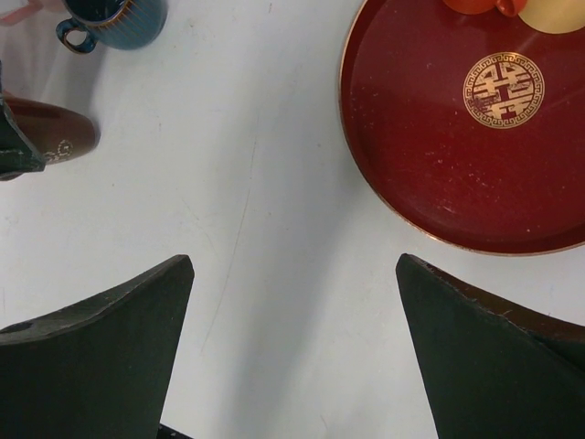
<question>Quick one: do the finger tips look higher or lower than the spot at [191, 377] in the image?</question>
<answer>The finger tips are higher in the image.</answer>
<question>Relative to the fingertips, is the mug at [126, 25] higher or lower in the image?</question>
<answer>The mug at [126, 25] is higher in the image.</answer>
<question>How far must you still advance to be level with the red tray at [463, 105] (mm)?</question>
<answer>215 millimetres forward.</answer>
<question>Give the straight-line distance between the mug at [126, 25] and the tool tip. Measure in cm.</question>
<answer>Estimated at 32.2 centimetres.</answer>
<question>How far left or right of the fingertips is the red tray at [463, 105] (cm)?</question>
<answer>Approximately 15.9 centimetres right.</answer>
